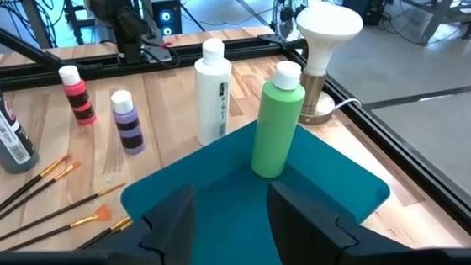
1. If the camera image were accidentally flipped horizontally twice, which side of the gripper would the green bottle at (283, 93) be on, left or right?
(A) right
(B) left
A
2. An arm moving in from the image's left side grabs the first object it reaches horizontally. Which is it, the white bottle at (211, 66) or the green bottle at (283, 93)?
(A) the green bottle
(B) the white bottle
B
